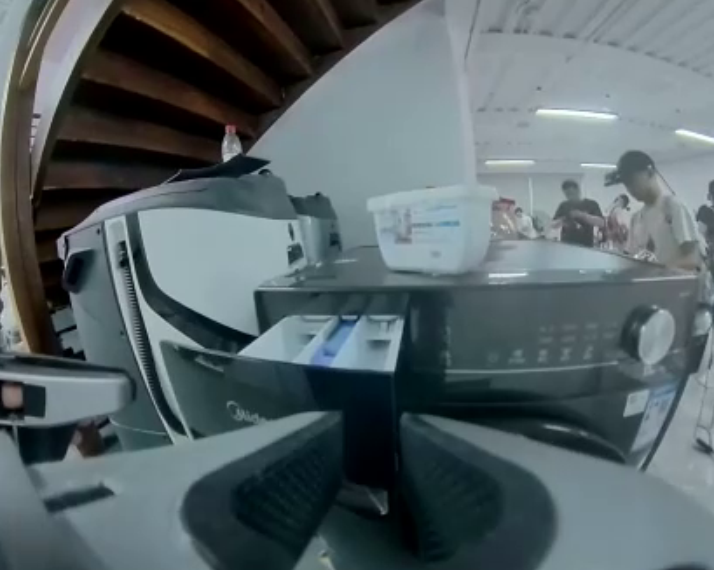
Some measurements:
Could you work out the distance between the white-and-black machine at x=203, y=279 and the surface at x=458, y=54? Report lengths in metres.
2.115 m
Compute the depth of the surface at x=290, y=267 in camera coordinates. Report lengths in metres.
0.676 m
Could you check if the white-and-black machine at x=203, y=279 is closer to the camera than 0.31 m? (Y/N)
N
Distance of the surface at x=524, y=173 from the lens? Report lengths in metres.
3.933 m
